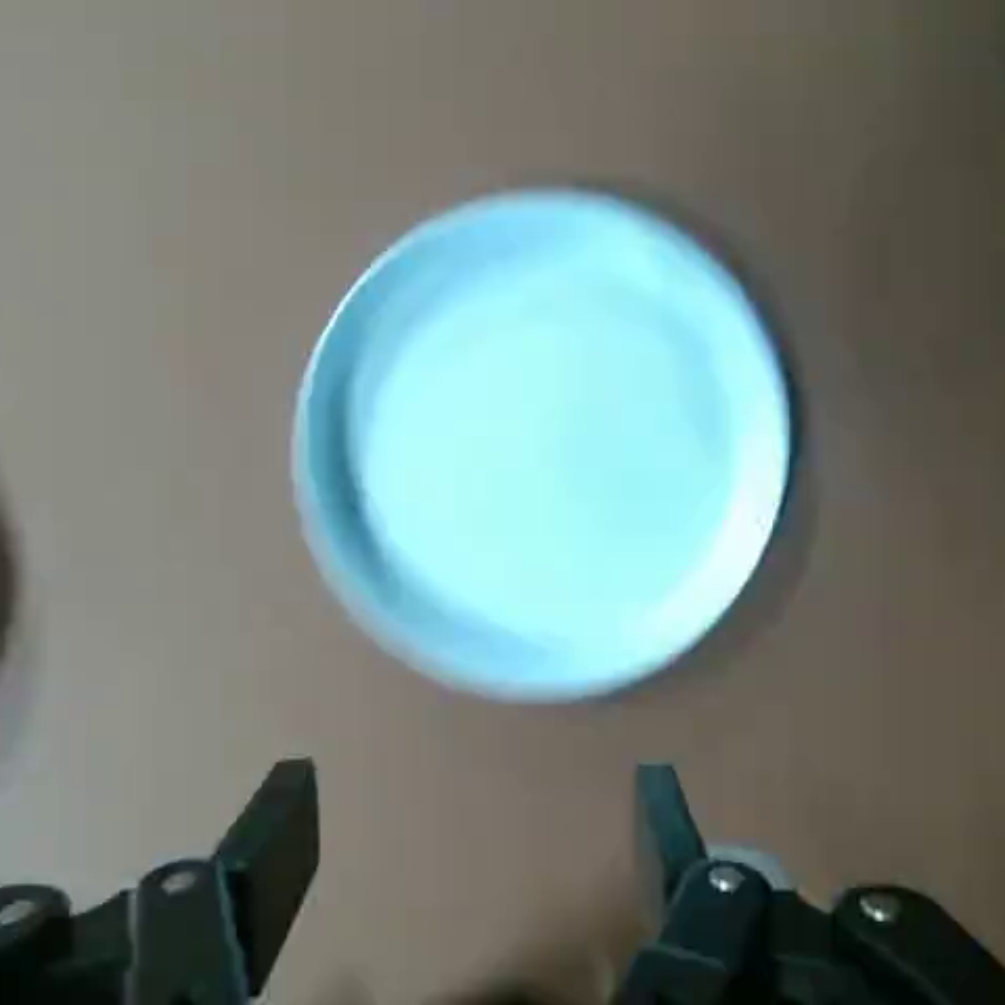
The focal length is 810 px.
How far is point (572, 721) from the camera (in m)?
0.328
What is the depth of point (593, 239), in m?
0.314
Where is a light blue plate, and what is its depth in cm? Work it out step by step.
Location: (543, 440)
Endpoints: (396, 650), (688, 236)
Apparent size = sqrt((688 - 396)^2 + (650 - 236)^2) = 507 px
Actual size: about 19.7 cm
Distance = focal length * actual size / apparent size = 810 * 19.7 / 507 = 31.5 cm
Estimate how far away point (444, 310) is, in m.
0.313
